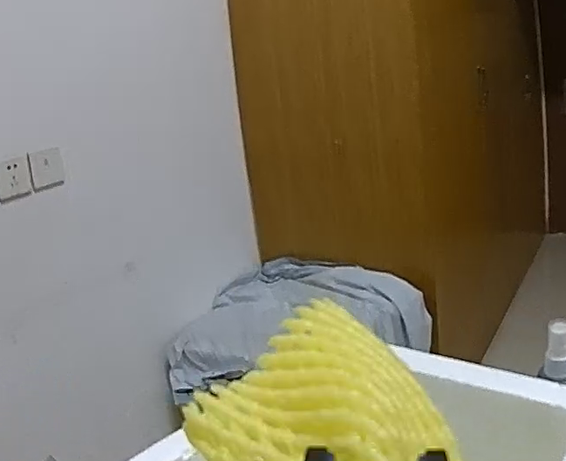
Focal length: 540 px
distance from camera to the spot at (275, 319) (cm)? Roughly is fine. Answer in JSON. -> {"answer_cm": 139}
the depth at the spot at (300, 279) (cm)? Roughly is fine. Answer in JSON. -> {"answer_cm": 160}
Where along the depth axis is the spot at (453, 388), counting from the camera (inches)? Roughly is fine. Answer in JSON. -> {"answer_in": 9}
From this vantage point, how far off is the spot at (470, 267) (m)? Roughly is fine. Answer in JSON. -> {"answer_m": 1.80}
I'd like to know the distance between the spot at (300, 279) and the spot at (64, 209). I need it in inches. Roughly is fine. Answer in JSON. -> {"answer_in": 29}
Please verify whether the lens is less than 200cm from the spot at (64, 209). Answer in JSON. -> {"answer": true}
